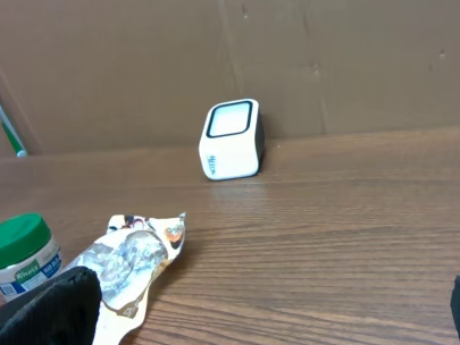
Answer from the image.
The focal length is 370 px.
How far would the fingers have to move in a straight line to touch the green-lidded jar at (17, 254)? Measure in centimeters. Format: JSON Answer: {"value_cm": 39}
